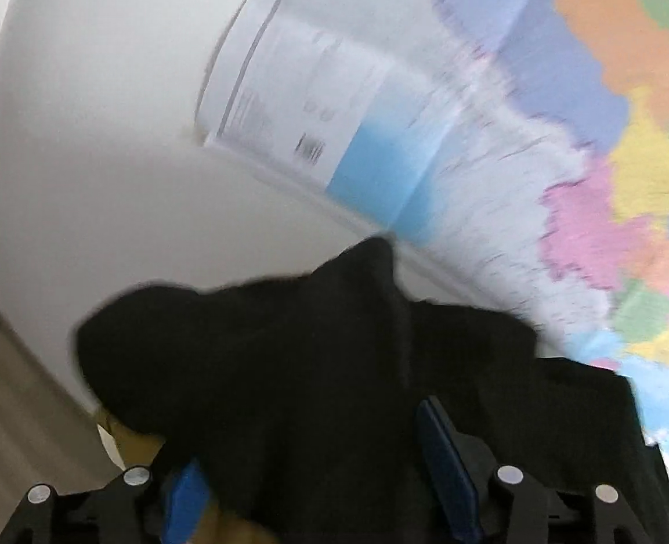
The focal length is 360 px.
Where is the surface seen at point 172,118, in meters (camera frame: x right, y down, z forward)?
(-0.189, -0.189, 0.372)

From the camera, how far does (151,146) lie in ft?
1.290

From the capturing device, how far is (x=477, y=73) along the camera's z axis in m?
0.263

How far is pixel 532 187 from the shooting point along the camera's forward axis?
283 millimetres

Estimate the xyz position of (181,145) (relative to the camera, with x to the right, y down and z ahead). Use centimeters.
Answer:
(-17.7, -15.4, 38.1)

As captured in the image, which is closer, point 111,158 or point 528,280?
point 528,280

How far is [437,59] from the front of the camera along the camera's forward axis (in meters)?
0.270

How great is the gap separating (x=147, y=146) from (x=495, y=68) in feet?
1.309

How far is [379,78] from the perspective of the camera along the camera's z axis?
0.962 ft

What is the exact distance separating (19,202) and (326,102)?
711mm

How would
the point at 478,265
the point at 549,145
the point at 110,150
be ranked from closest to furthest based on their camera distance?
the point at 549,145 < the point at 478,265 < the point at 110,150

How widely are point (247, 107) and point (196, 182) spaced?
108 mm

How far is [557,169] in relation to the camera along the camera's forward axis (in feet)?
0.879

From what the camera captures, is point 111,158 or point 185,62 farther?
point 111,158

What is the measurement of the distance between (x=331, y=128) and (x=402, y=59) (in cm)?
9.5

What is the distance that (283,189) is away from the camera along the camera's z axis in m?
0.361

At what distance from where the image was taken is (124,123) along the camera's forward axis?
395 millimetres

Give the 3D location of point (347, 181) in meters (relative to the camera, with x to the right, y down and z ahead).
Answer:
(0.013, -0.087, 0.338)

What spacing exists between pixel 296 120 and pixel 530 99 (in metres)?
0.220

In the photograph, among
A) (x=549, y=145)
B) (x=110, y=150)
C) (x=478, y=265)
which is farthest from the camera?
(x=110, y=150)

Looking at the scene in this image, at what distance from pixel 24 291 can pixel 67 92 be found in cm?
56.0

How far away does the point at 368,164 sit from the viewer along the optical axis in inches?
12.83

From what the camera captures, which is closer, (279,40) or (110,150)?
(279,40)
